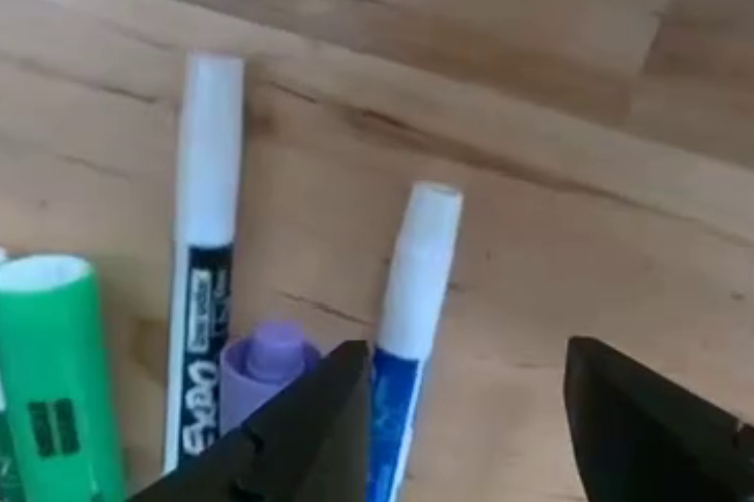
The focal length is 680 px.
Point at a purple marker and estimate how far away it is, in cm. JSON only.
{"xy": [262, 374], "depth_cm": 12.2}
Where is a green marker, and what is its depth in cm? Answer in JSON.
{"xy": [48, 374], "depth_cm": 11.9}
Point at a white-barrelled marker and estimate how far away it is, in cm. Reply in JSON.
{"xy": [202, 249], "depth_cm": 11.4}
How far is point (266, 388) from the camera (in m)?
0.120
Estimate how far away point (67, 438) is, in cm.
12.3
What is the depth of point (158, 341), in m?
0.130
